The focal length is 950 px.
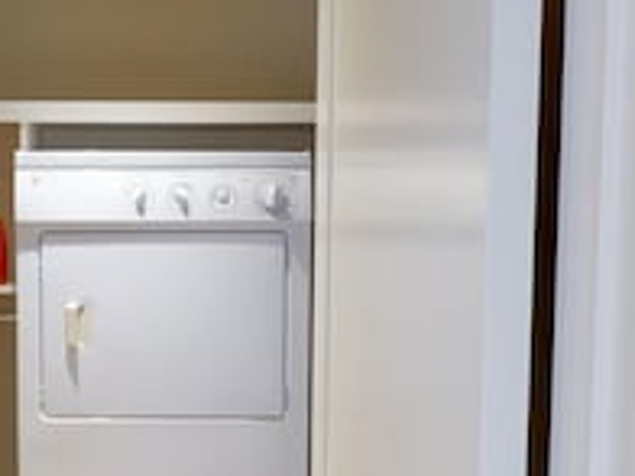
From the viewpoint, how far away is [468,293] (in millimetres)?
830

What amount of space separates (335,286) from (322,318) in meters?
0.12

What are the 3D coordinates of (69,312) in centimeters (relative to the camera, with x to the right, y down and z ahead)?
(-56, 17, 206)

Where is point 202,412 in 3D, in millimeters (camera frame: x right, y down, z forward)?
(-267, 402, 2134)

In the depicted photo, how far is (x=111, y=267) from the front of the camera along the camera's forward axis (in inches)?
82.4

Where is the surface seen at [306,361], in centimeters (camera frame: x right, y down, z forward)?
(-3, 28, 219)

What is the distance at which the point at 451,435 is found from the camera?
0.87 m

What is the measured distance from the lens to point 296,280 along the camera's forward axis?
7.15 feet

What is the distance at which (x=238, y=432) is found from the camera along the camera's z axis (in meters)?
2.15

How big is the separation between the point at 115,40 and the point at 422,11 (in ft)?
6.57

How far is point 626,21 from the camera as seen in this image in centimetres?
69

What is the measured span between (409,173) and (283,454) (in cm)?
126

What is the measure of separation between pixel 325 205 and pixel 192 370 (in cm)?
74

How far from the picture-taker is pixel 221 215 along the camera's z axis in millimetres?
2129

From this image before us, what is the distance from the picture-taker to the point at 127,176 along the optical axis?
82.2 inches

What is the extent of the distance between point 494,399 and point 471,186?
0.18m

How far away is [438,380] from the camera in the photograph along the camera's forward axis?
0.92 metres

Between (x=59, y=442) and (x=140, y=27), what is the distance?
4.45ft
